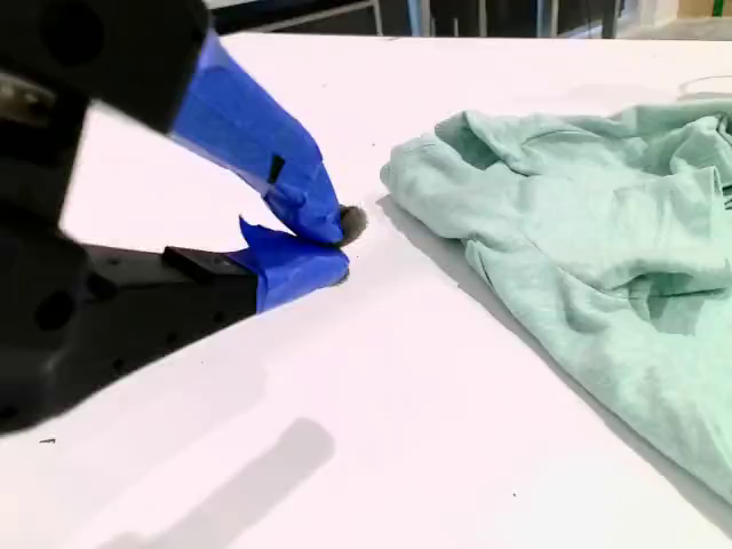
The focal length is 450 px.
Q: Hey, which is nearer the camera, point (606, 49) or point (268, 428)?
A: Point (268, 428).
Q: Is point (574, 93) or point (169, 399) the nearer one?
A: Point (169, 399).
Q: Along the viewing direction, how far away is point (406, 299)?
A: 19.1 cm.
